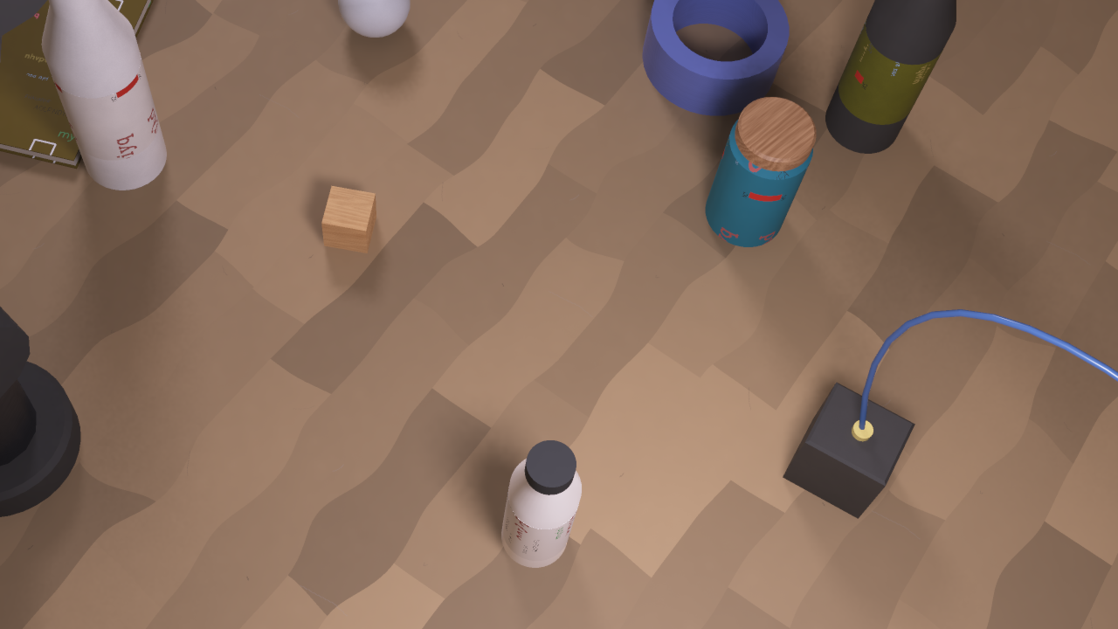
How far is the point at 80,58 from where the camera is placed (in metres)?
0.92

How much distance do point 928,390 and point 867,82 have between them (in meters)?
0.23

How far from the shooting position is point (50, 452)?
2.998ft

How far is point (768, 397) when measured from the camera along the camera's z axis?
1018 millimetres

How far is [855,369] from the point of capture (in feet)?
3.40

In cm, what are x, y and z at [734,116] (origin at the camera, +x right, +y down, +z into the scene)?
(14.1, -15.8, 113.0)

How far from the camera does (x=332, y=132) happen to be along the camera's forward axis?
1089 millimetres

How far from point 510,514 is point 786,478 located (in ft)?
0.70

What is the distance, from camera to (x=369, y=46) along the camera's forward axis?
1.13 meters

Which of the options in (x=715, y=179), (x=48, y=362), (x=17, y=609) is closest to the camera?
(x=17, y=609)

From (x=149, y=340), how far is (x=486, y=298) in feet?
0.79

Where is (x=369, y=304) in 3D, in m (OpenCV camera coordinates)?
(-0.137, -0.007, 1.023)

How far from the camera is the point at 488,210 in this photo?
106.9cm

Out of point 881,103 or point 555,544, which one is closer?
point 555,544

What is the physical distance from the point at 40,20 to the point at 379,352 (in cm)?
38.6

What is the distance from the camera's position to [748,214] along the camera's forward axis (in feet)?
3.37

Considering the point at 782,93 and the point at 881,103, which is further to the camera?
the point at 782,93
